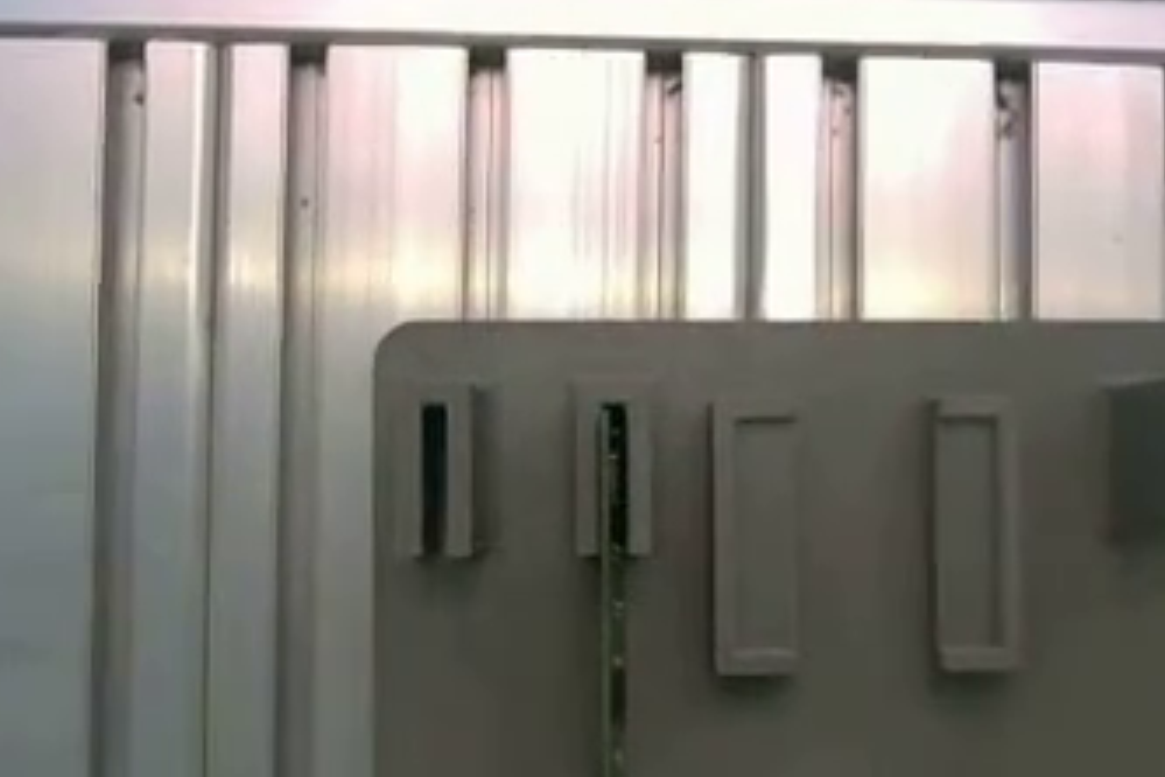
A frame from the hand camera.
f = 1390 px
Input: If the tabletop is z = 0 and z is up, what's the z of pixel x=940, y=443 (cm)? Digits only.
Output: 1.6
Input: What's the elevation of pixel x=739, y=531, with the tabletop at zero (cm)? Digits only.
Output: 1.7
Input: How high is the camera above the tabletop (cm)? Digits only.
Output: 30.9
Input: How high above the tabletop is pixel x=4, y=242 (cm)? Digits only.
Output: 0.0
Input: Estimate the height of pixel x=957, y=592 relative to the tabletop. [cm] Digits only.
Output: 1.6
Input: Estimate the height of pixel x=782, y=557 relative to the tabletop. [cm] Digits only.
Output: 1.7
